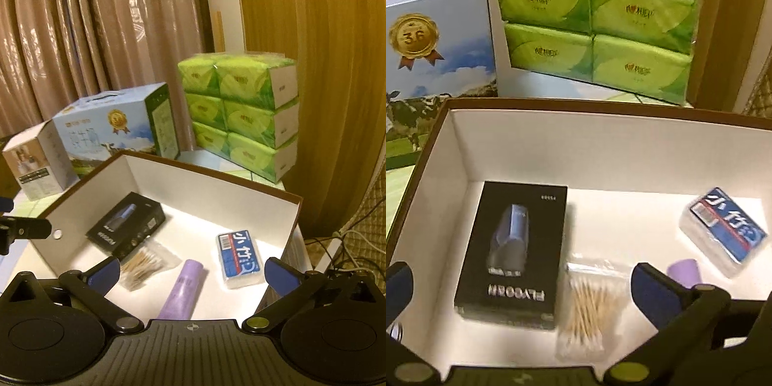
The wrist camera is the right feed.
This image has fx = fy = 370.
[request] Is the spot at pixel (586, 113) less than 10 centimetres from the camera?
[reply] No
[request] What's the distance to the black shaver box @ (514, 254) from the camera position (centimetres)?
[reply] I'd say 29.4 centimetres.
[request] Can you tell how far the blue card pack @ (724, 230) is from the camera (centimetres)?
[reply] Around 33.4 centimetres.
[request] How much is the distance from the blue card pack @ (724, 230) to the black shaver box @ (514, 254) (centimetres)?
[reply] They're about 19.7 centimetres apart.
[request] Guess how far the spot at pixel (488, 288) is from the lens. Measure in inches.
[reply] The depth is 10.8 inches.
